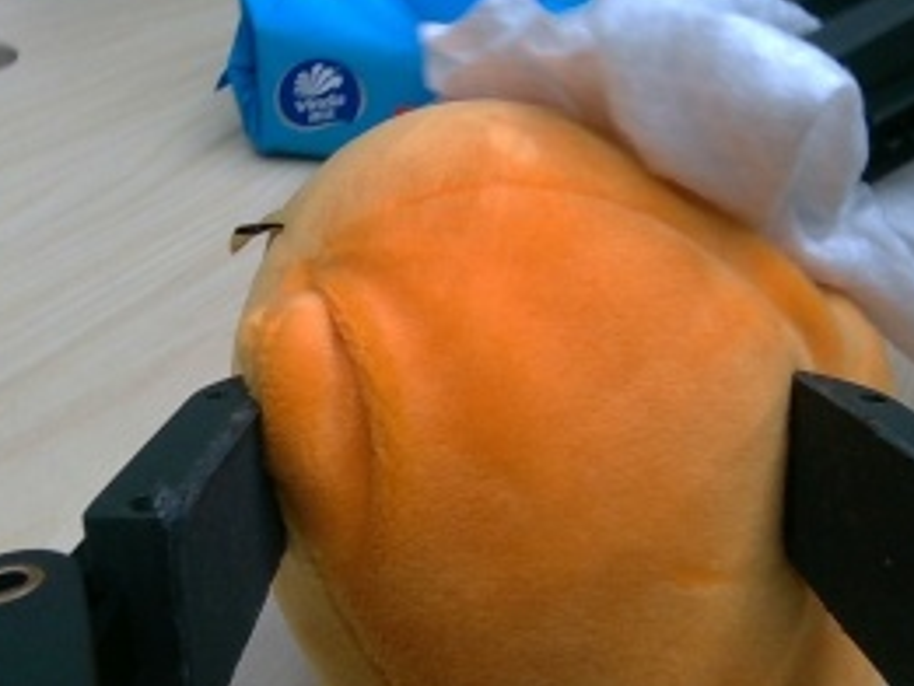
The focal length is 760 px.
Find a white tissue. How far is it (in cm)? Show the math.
Pixel: (681, 64)
Opposite edges: (689, 186), (790, 6)
Size in the image = √((790 - 689)² + (186 - 6)²) = 206 px
Physical size ≈ 2.6 cm
Distance from the camera = focal length × physical size / size in the image = 760 × 2.6 / 206 = 9.6 cm
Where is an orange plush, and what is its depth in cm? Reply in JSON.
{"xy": [530, 337], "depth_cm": 8.1}
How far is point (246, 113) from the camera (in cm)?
32.0
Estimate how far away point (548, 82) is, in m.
0.102
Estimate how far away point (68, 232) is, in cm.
28.1
